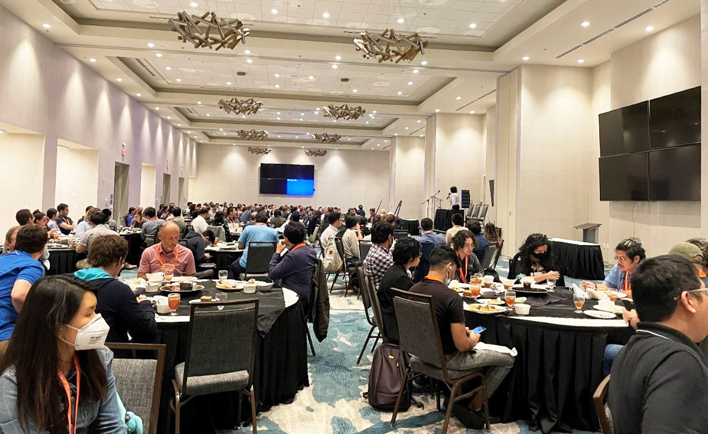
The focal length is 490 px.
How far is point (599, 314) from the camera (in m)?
3.410
